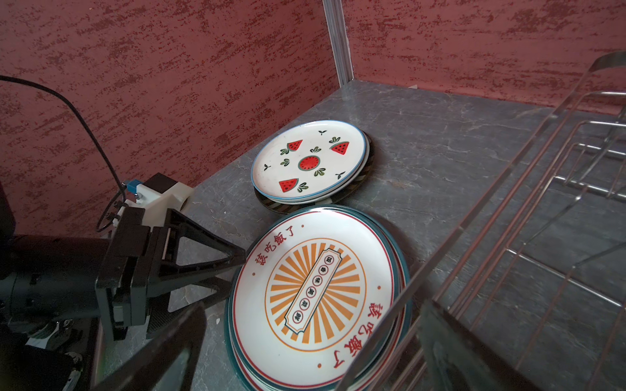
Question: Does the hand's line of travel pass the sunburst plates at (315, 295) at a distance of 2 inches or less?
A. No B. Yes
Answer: A

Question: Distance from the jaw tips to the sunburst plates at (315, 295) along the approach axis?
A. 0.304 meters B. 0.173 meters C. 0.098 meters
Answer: C

